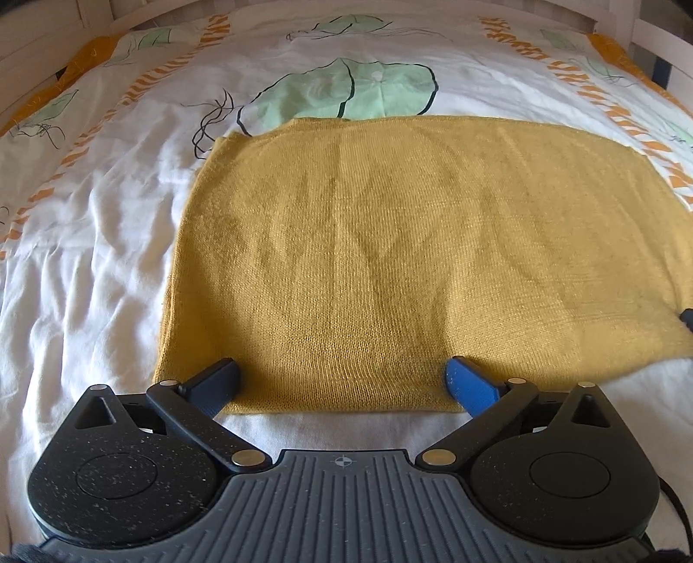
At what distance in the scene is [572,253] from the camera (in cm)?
14.8

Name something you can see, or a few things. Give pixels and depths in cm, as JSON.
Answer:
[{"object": "mustard knit garment", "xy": [425, 260], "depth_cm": 16.0}, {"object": "patterned bedspread", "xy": [99, 277], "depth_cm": 17.3}]

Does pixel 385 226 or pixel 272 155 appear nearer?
pixel 385 226

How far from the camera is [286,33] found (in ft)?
2.018

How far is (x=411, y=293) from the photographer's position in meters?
0.149

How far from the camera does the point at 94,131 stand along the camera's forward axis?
14.81 inches

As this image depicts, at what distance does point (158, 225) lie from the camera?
200mm

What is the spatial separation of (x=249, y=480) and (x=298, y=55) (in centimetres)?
59.9

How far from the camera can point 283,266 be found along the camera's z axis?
0.163 m

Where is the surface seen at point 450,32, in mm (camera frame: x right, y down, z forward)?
(250, -595, 540)

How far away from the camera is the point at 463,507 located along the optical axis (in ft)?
0.149

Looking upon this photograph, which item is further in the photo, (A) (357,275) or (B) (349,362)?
(A) (357,275)

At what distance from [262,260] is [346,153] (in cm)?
10.5

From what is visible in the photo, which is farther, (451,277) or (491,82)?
(491,82)

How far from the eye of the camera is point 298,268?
0.162 metres

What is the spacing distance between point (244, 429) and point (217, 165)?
0.614 ft

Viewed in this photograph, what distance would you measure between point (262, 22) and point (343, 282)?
985 mm

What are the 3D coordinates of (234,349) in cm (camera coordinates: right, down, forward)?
(-5.0, 2.8, 14.1)
